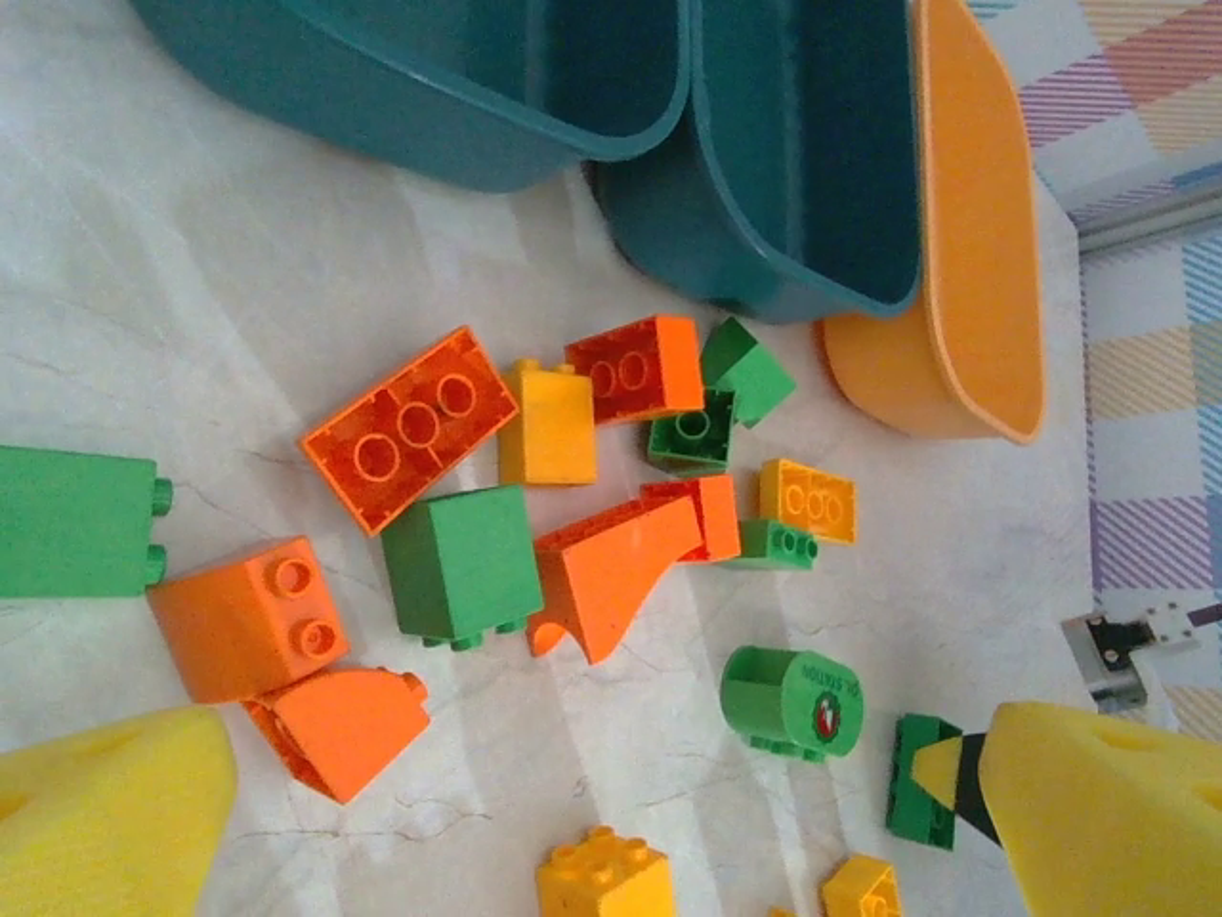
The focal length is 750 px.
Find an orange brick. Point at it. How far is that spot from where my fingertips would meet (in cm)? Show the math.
Where the fingertips would meet: pixel (606, 744), depth ≈ 9.3 cm
Orange brick: pixel (252, 625), depth ≈ 17.3 cm
Forward = object depth − fingertip depth = 17.3 − 9.3 = 8.0 cm
Right of the fingertips ≈ -8.1 cm
Down from the fingertips ≈ 0.3 cm
Straight-line distance = √(forward² + right² + down²) = √(8.0² + (-8.1)² + 0.3²) = 11.4 cm
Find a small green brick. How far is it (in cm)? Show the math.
Location: (736, 363)
Opposite edges: (710, 338), (773, 408)
Size in the image = √((773 − 710)² + (408 − 338)²) = 94 px
Actual size ≈ 4.1 cm
Distance from the camera = focal length × actual size ÷ size in the image = 750 × 4.1 ÷ 94 = 32.7 cm
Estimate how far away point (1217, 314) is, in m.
0.722
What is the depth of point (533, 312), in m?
0.274
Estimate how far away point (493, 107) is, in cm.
18.7
